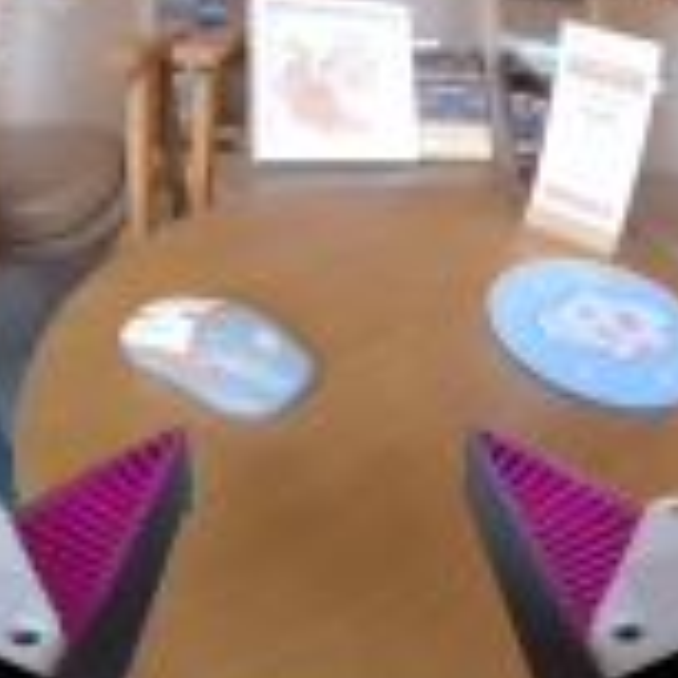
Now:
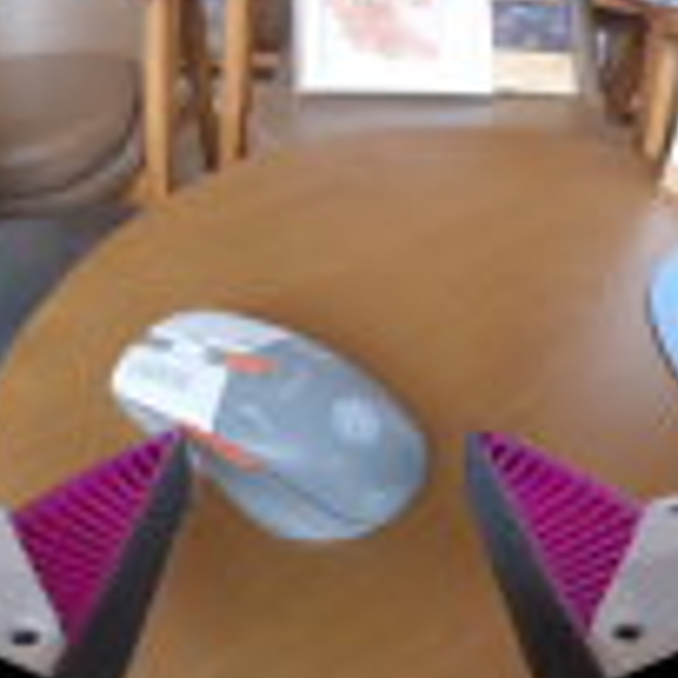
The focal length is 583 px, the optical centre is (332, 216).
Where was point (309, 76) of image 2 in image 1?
[262, 149]
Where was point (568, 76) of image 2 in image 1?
[485, 143]
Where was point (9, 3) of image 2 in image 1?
[8, 78]
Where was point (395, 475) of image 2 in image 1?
[288, 374]
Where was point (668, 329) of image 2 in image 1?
[499, 315]
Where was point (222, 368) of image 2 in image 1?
[190, 318]
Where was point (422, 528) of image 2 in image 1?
[306, 411]
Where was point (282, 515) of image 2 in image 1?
[223, 398]
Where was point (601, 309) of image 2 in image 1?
[449, 301]
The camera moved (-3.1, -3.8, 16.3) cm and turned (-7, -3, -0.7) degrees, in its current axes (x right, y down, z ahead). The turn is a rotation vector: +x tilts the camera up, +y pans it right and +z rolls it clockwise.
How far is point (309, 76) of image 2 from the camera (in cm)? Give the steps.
Same point in image 1: (262, 149)
Lens distortion: small
Without the rotation = (262, 149) rotated by (7, 3, 0.7) degrees = (293, 75)
Parallax in x = 293 - 309 = -16 px
Pixels from centre = 293 - 332 = -39 px
Depth = (focal length * move right - pixels from centre * move ahead) / parallax = (583 * (-3.1) - (-39) * 16.3) / (-16) = (-1807.3 - (-635.7)) / (-16) = -1171.6 / (-16) = 73.2 cm
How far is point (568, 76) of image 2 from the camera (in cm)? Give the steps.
Same point in image 1: (485, 143)
Lens distortion: too large to triangulate
Depth ≈ 83.3 cm
